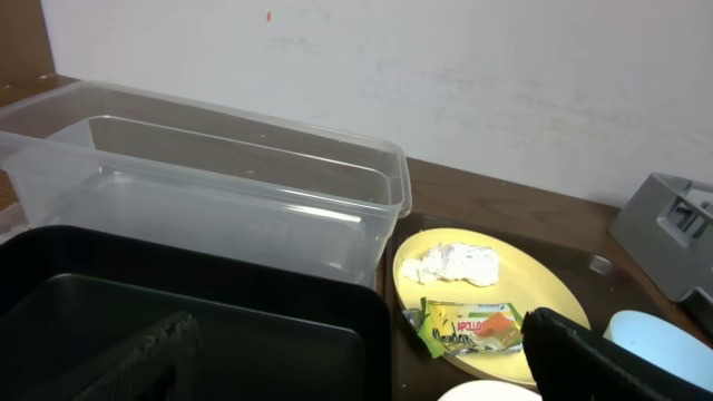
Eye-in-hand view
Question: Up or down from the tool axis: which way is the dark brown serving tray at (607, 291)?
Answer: down

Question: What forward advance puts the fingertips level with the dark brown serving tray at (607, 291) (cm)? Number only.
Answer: 25.3

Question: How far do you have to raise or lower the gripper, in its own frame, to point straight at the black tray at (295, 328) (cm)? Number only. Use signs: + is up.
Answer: -14.1

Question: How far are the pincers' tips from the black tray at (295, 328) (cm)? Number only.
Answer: 20.4

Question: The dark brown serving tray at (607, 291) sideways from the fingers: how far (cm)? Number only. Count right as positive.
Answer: 28.4

